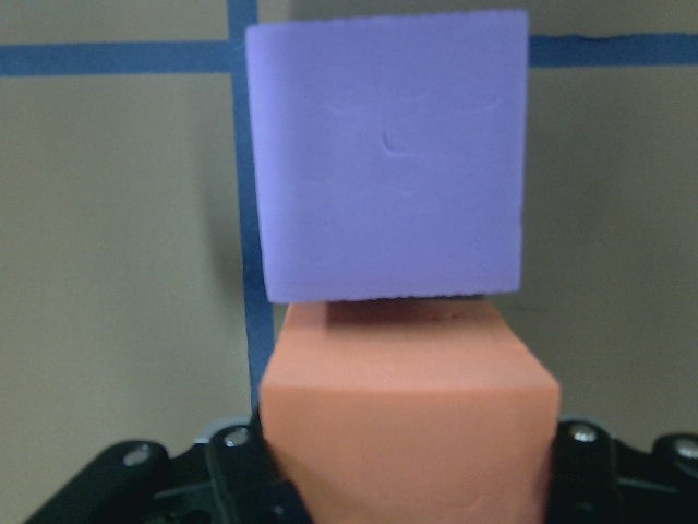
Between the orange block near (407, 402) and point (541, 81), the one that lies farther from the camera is point (541, 81).
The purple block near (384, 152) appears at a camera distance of 4.1 in.
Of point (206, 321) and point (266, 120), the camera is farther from point (206, 321).
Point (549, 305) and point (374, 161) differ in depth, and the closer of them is point (374, 161).
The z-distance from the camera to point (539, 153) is 6.8 in.
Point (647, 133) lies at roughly 6.7 in from the camera.
